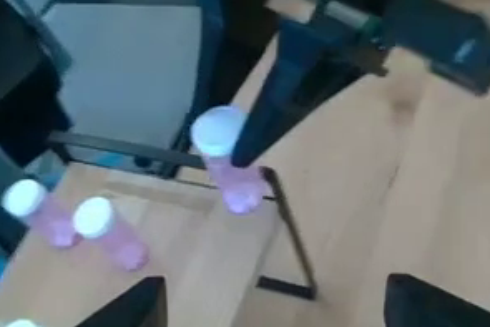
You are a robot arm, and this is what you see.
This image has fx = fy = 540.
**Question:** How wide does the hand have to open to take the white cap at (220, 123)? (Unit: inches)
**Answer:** 0.9 inches

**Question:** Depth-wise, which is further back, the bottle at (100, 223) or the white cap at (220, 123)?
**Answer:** The bottle

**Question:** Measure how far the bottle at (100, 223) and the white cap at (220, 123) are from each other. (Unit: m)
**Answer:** 0.121 meters

